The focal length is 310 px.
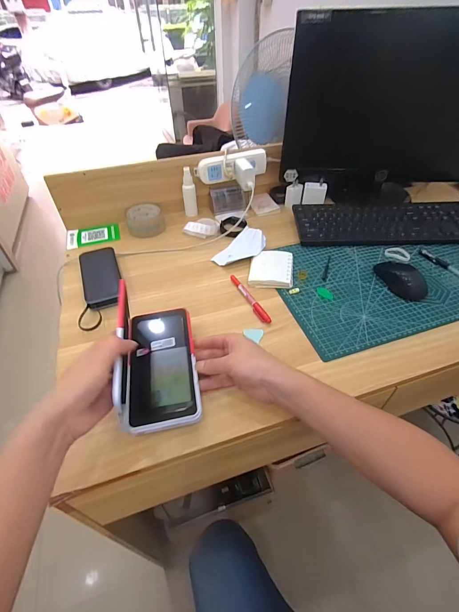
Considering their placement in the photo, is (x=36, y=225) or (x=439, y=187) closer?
(x=439, y=187)

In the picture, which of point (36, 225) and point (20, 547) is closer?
point (20, 547)

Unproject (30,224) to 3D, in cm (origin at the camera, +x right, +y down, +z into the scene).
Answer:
(-144.0, -58.6, 221.4)

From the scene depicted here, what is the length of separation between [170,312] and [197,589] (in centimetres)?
48.6

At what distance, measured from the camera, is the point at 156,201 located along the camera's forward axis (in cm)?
75.7

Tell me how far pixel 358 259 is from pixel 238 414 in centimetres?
42.6

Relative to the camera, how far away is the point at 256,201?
807mm

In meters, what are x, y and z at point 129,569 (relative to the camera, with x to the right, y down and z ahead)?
(-0.286, 0.752, 0.873)

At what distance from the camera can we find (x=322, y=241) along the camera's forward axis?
0.674 m

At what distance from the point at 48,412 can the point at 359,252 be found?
625 mm

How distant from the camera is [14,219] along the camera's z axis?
2114 millimetres

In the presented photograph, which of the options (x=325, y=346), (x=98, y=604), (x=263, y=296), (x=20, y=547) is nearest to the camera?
(x=20, y=547)

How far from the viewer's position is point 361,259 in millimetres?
648

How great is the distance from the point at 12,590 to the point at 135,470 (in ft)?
0.467

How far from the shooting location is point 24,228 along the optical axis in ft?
7.059

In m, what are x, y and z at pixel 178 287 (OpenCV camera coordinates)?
(-0.101, -0.036, 0.604)

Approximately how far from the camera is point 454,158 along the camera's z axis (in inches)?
30.69

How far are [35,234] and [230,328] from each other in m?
2.168

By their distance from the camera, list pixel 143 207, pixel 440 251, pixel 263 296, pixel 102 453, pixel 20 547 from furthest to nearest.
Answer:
pixel 143 207
pixel 440 251
pixel 263 296
pixel 102 453
pixel 20 547

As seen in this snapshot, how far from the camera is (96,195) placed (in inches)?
27.90

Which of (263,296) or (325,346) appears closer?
(325,346)

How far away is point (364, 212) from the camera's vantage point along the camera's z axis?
28.47 inches

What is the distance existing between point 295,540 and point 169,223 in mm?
1027
